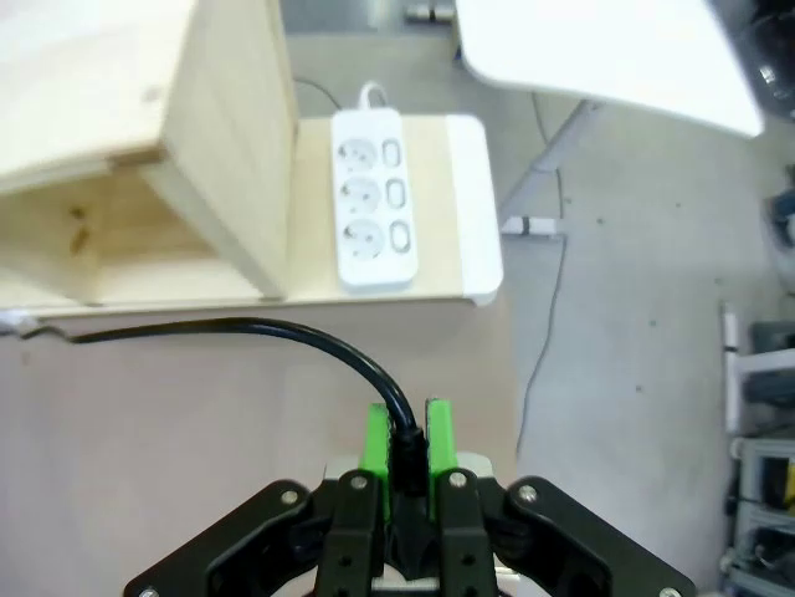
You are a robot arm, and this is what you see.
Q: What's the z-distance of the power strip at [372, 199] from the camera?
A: approx. 396 mm
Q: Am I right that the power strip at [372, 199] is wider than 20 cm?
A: no
